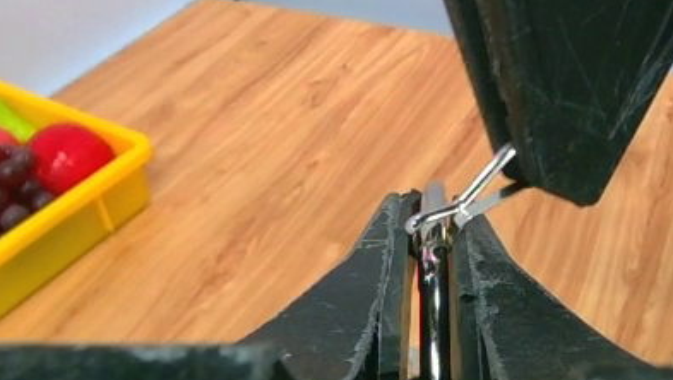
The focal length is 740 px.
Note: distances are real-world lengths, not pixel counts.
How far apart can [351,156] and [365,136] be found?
34mm

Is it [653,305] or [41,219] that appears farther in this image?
[41,219]

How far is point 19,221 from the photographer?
57.6 cm

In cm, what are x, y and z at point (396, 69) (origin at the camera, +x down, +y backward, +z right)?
(-13.1, -79.3, 6.6)

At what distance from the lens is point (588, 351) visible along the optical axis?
0.249 ft

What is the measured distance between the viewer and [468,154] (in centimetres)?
66.2

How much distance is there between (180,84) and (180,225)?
0.24 meters

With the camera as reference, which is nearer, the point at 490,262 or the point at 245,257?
the point at 490,262

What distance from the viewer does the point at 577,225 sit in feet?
1.88

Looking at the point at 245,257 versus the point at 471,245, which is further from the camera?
the point at 245,257

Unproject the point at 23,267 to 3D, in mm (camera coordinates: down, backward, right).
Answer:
(55, -581, -226)

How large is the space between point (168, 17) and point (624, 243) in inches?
25.66

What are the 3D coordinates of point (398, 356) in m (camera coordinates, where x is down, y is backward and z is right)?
(0.017, -0.077, 0.007)

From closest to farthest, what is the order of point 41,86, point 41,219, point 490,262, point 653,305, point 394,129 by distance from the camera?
1. point 490,262
2. point 653,305
3. point 41,219
4. point 394,129
5. point 41,86

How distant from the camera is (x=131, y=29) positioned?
0.94 metres

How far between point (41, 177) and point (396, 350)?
1.909 feet

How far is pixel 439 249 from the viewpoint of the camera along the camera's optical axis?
0.11m

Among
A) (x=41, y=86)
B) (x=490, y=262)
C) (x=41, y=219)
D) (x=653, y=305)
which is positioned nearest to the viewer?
(x=490, y=262)

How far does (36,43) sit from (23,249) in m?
0.35

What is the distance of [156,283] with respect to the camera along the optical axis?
23.32 inches

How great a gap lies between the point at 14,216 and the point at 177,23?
17.22 inches

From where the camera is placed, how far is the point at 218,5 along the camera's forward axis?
3.177 feet

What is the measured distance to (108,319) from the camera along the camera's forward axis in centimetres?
57.2
